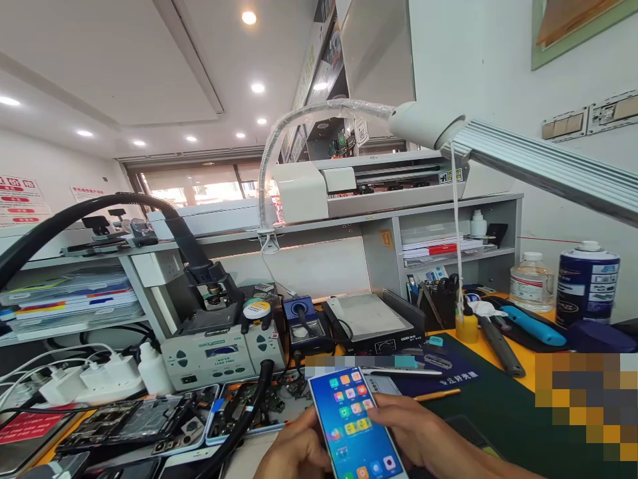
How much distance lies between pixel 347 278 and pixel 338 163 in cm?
43.7

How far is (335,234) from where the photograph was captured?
629 mm

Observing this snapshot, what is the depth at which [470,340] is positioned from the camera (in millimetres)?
424

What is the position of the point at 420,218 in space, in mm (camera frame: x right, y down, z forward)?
(248, -67, 531)

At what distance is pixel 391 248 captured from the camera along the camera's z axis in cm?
49.1

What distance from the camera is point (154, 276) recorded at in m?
0.387

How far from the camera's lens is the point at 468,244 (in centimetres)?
50.8

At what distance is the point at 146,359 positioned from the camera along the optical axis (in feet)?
1.163

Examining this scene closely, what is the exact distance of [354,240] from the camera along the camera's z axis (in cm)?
63.9

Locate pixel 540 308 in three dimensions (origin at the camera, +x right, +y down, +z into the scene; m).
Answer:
(0.519, 0.215, 0.523)

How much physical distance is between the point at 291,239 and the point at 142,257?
34.4cm

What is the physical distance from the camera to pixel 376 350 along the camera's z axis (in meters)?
0.407

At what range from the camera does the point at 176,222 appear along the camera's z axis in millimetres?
336

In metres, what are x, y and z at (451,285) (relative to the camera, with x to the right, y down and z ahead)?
(0.268, 0.124, 0.445)

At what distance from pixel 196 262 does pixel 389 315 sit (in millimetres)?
420

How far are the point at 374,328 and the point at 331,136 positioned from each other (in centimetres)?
202.2

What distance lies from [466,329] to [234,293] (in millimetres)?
460

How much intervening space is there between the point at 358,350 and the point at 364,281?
30.1 cm
